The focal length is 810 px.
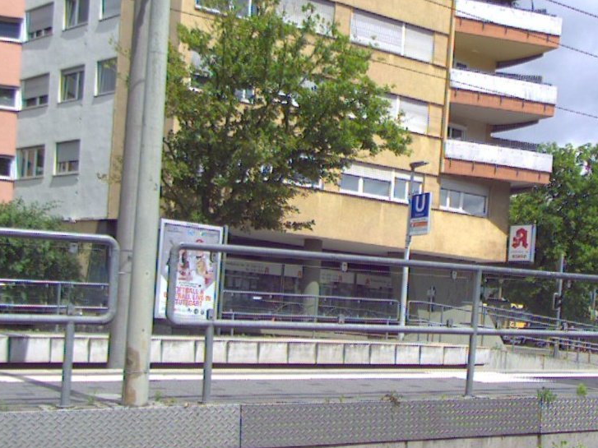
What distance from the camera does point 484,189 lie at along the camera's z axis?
3438 centimetres

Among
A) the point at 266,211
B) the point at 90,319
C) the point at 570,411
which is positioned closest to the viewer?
the point at 90,319

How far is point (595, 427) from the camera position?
19.9 feet

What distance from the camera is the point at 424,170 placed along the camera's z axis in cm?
3297

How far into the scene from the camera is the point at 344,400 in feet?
16.3

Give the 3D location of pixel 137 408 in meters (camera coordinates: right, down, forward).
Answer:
(-0.88, 0.96, 4.35)

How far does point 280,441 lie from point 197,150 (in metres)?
20.7

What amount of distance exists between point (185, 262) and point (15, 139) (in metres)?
21.0

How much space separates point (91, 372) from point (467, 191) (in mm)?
31077

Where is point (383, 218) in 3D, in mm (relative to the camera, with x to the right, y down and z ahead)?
(3343, -205, 31952)

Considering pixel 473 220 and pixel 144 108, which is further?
pixel 473 220

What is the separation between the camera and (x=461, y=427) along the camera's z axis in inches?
214

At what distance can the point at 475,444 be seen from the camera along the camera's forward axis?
18.0ft

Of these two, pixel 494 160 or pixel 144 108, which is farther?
pixel 494 160

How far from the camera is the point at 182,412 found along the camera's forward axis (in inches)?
175

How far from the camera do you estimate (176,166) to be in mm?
23036

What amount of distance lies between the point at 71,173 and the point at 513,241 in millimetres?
18098

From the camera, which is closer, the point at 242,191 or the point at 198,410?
the point at 198,410

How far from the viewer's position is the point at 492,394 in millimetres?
5517

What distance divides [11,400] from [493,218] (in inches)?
1247

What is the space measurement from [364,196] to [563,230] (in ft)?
63.7

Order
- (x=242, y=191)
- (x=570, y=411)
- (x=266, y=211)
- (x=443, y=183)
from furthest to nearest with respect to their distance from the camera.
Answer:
(x=443, y=183), (x=266, y=211), (x=242, y=191), (x=570, y=411)

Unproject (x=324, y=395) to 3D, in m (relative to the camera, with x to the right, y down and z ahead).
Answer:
(0.16, 1.05, 5.05)
